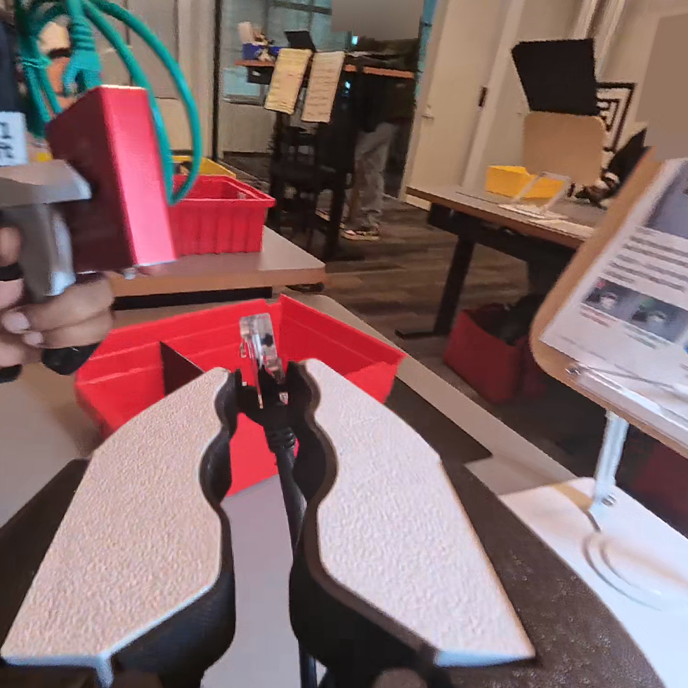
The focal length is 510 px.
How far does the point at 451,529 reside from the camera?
81mm

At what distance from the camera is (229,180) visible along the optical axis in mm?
1182

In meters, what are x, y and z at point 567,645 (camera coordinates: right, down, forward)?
(0.027, 0.038, 0.065)

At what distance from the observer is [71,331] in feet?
0.90

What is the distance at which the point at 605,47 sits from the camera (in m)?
4.94

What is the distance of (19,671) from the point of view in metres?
0.05

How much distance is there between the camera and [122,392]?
548 mm

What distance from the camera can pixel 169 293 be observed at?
35.71 inches

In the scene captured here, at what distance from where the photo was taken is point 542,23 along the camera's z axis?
5084 mm

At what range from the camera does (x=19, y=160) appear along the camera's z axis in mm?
298

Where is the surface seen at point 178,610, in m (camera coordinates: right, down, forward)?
(-0.022, 0.036, 0.061)
